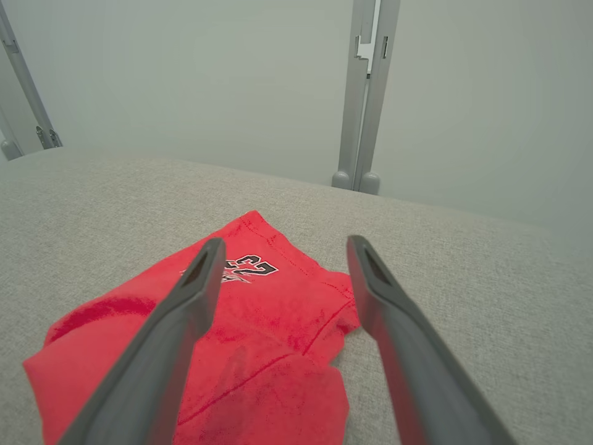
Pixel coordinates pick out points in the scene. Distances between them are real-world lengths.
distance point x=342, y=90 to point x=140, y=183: 0.418 meters
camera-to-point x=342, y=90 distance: 0.597 meters
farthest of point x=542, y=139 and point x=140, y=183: Point x=542, y=139
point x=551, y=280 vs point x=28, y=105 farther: Point x=28, y=105
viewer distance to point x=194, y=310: 0.078 meters
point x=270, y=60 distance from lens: 0.609 meters
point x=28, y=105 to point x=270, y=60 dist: 0.848 meters
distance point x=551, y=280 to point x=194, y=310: 0.295 meters
